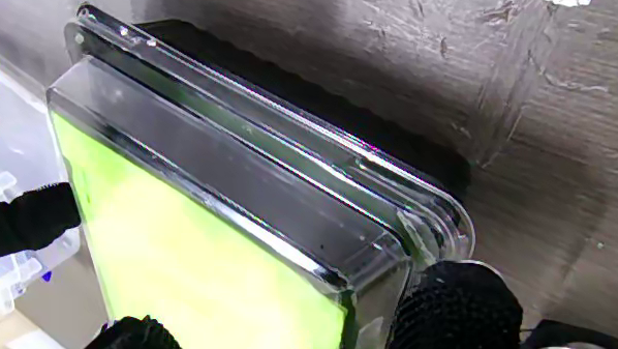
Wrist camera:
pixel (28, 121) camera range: 32 centimetres
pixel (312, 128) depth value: 15 centimetres
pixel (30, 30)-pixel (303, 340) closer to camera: pixel (303, 340)
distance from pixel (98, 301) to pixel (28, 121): 14 centimetres
